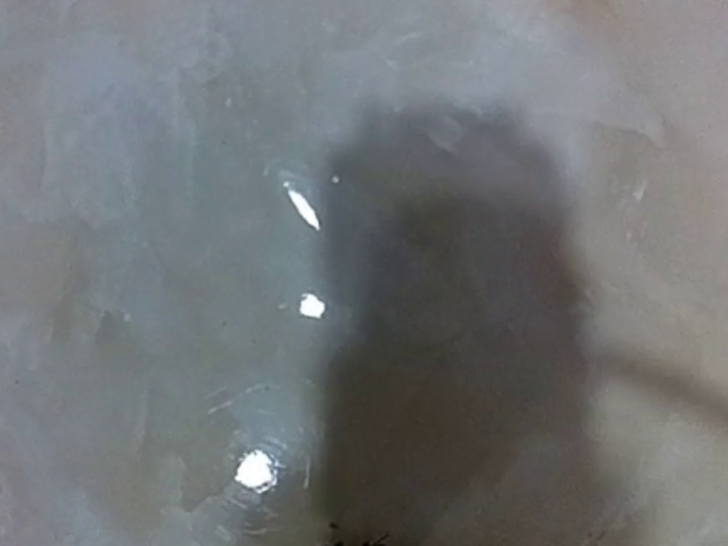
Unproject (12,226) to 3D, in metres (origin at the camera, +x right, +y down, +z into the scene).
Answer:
(-0.067, -0.009, 0.096)

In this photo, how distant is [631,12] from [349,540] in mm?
100

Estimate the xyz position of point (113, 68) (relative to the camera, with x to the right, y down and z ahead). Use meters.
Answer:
(-0.043, -0.036, 0.089)

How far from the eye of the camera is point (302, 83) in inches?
3.36

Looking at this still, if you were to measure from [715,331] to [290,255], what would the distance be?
0.230 feet

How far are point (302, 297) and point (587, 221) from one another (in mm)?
46

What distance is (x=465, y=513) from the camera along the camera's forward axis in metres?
0.09

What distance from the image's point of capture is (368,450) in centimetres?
9.2

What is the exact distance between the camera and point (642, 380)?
84mm

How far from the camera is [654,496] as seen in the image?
8.6 centimetres

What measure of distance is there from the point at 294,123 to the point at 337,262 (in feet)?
0.07

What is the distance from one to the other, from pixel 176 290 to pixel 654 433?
0.08m

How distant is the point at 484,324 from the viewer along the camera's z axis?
0.09m

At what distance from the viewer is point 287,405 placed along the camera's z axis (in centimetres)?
9.3

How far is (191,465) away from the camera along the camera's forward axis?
3.82 inches

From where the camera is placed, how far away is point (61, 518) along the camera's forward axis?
0.341 feet

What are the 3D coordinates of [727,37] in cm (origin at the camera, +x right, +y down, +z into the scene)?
(5.9, -3.8, 7.5)

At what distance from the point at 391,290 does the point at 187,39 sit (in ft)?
0.17
